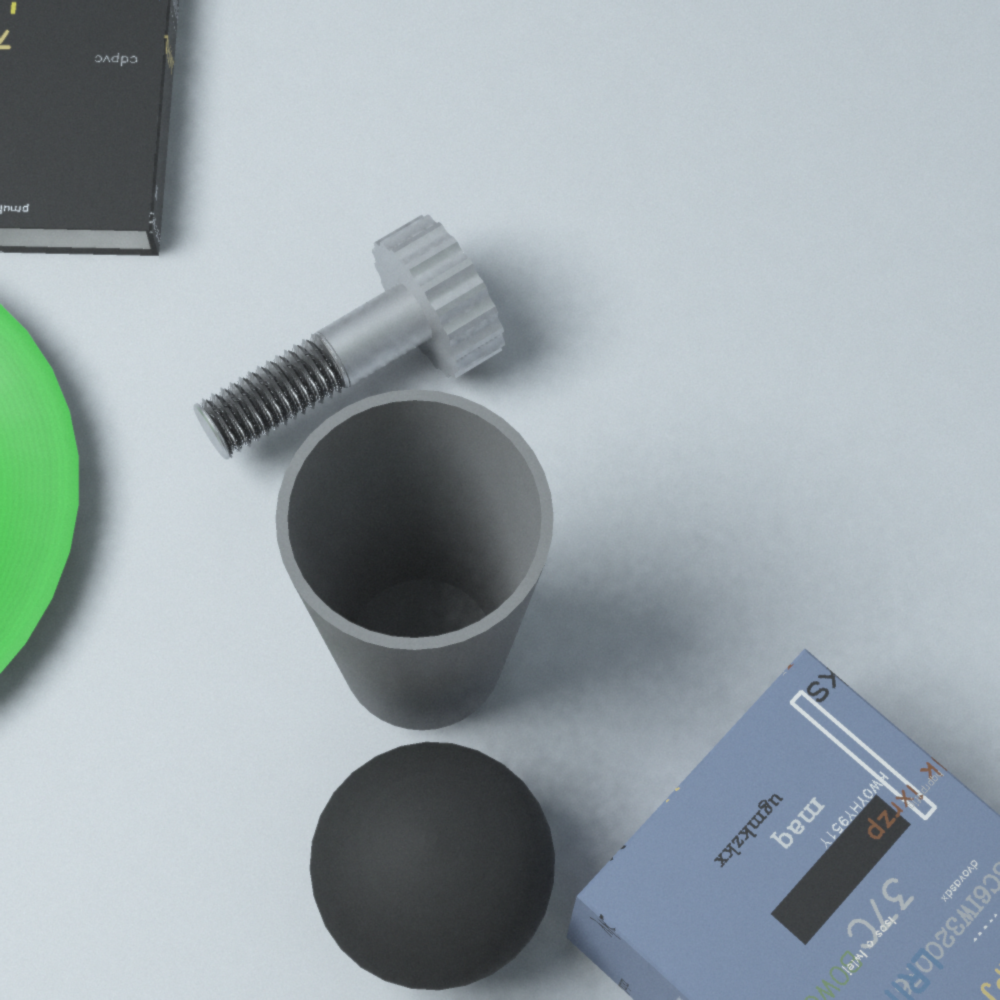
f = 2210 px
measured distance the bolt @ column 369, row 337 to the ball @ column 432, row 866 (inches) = 6.7
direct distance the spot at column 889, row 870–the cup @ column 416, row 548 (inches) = 6.5
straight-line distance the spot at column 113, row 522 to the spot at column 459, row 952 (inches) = 7.2
